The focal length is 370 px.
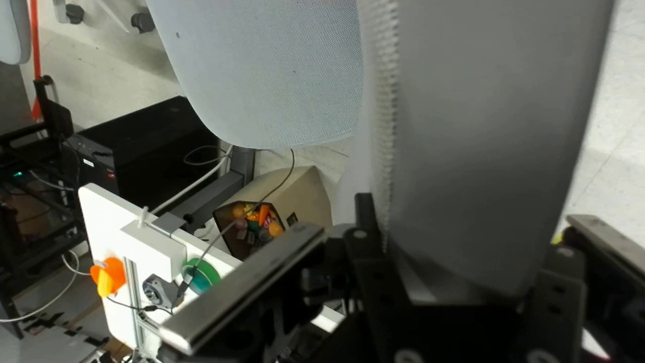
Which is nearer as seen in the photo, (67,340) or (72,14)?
(72,14)

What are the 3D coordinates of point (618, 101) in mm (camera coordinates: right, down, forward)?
(678, -182, 844)

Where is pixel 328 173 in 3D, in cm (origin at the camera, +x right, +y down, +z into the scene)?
(2.5, -2.9, 128.5)

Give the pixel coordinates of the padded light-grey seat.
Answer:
[271, 75]

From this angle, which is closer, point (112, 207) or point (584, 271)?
point (584, 271)

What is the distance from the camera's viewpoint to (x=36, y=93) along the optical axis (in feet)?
6.134

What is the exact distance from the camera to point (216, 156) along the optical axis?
1.434m

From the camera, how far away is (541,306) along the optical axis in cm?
8.5

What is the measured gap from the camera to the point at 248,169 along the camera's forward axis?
141.1cm

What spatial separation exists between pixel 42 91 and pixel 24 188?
49.9 cm

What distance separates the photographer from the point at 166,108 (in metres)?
1.341

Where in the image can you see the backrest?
(478, 150)

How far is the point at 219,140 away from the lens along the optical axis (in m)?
1.437

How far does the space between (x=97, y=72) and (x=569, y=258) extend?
1.959 meters

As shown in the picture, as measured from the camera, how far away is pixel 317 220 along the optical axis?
1238 mm

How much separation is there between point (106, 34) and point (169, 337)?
70.63 inches

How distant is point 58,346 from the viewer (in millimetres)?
1629

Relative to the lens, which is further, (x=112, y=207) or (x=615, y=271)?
(x=112, y=207)

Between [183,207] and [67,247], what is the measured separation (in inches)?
21.68
